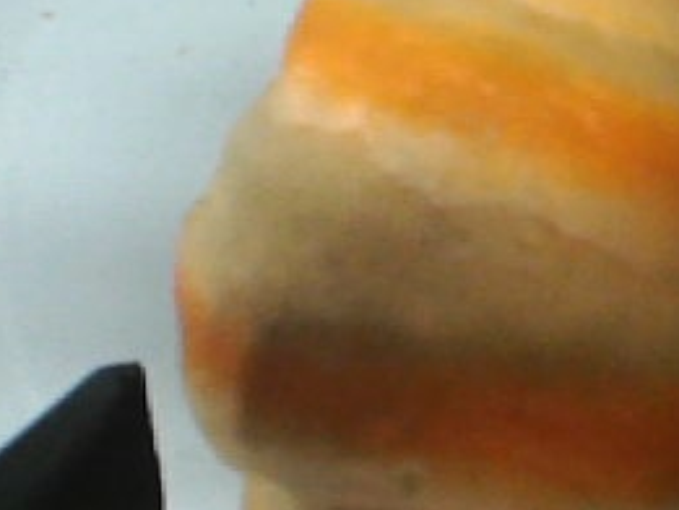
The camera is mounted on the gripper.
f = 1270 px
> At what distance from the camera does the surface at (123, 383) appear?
Approx. 11.4 centimetres
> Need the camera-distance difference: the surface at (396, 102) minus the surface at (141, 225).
Approx. -5.6 centimetres
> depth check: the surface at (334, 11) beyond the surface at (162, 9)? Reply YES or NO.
NO
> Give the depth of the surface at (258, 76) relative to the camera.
Approx. 16.7 centimetres
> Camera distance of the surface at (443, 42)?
Approx. 11.5 centimetres
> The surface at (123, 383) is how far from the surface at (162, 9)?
Approx. 6.7 centimetres
